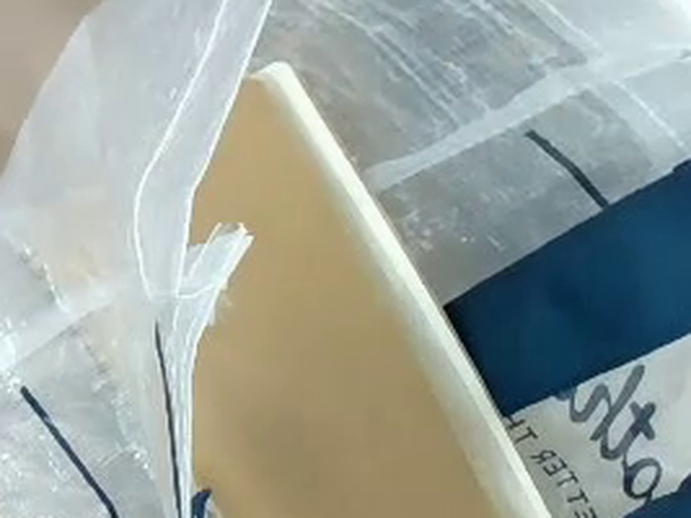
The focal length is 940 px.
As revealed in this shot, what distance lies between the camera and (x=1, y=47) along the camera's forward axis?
1.175ft

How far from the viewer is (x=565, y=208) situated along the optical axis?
0.243 meters

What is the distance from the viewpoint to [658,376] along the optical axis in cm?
25.2

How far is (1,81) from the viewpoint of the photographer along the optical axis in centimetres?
35.6

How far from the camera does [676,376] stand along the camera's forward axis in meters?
0.251
